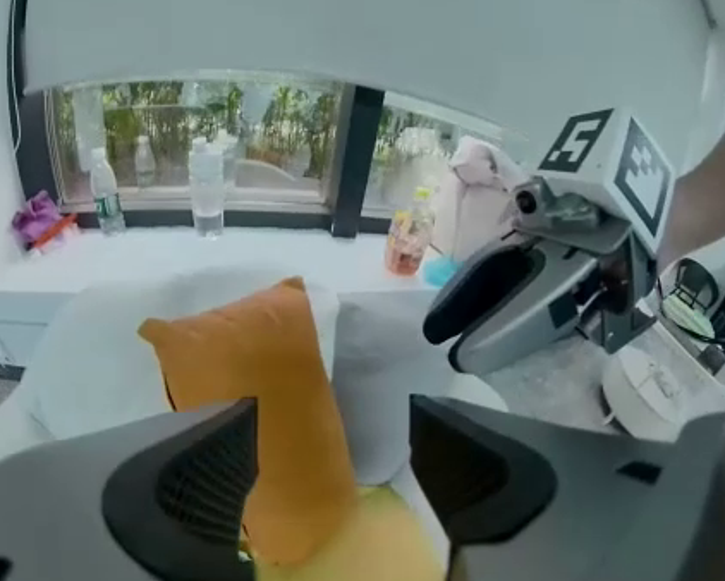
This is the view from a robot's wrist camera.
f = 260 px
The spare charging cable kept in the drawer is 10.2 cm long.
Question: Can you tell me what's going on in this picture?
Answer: A gripper's camera looks over an orange cushion on a white seat by a window, with bottles on the sill and another gripper carrying a black-and-white marker cube on the right.

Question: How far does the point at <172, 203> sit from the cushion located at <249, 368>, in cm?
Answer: 64 centimeters

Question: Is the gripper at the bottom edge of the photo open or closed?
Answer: It is open, with a wide gap between its two jaws.

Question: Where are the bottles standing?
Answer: On a white windowsill

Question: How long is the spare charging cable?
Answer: 10.2 cm

